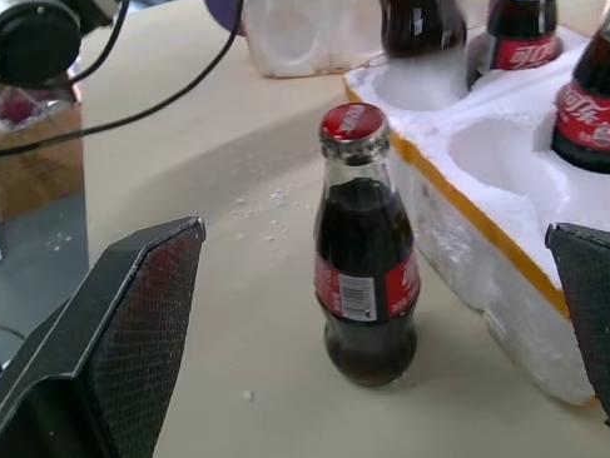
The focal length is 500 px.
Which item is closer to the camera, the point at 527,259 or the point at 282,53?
the point at 527,259

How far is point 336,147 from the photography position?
0.203 metres

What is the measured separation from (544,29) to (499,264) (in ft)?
0.612

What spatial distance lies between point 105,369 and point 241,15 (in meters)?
0.494

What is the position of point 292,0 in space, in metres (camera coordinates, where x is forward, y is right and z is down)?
(0.489, -0.013, -0.231)

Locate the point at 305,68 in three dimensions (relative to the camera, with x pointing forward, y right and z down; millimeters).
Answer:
(540, 0, -178)

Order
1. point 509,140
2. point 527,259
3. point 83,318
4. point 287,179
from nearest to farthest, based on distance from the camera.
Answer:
point 83,318 → point 527,259 → point 509,140 → point 287,179

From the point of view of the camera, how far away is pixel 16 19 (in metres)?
0.291

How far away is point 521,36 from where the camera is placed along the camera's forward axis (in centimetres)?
33.5

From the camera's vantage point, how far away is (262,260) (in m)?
0.376

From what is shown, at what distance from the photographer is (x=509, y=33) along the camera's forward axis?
0.336m

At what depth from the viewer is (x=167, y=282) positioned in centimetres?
8.2

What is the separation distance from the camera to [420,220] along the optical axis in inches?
12.65

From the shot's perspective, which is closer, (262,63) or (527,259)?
(527,259)

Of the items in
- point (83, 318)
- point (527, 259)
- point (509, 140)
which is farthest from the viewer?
point (509, 140)

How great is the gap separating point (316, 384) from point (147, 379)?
24.5cm

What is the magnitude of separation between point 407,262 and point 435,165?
0.067m

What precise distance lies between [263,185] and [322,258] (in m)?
0.206

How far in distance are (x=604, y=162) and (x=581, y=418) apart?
5.70 inches

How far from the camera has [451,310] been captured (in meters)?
0.323

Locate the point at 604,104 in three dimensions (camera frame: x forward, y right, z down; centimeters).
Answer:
(26.7, 16.4, -6.8)

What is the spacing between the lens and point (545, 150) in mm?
308

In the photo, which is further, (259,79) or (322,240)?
(259,79)
